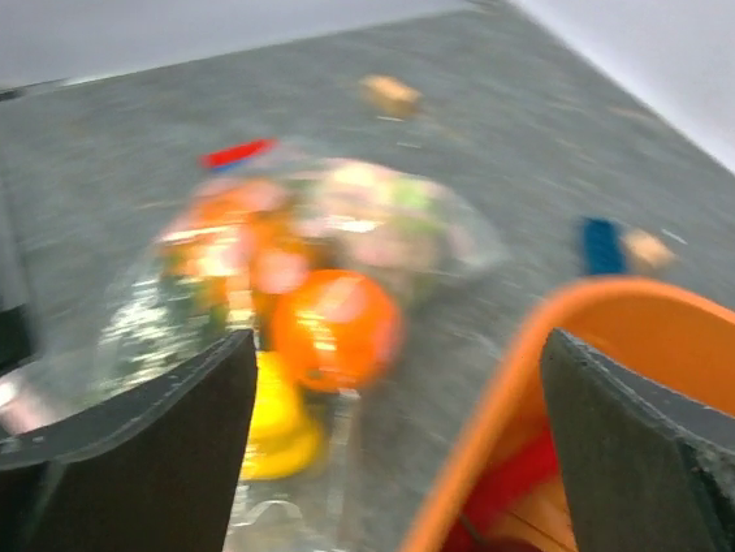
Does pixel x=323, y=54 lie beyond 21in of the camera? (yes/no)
yes
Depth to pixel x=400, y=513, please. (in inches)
14.4in
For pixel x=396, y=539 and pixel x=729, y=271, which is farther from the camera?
pixel x=729, y=271
